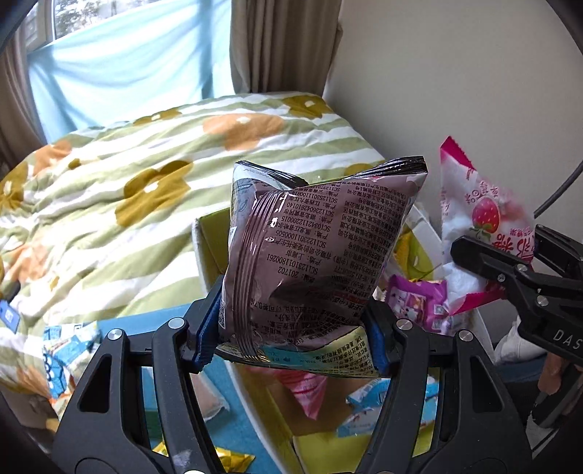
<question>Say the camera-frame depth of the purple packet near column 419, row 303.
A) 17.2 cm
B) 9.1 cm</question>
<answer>A</answer>
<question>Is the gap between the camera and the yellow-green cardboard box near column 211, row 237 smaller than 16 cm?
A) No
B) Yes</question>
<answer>A</answer>
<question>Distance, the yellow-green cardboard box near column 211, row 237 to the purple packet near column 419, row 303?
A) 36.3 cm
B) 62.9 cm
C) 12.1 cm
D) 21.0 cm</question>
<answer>D</answer>
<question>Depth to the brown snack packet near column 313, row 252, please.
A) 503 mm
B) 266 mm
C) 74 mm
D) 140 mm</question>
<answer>C</answer>
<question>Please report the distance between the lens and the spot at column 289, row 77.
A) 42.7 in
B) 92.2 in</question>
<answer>A</answer>
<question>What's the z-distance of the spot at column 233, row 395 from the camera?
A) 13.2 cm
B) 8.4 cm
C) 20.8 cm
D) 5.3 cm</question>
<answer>C</answer>
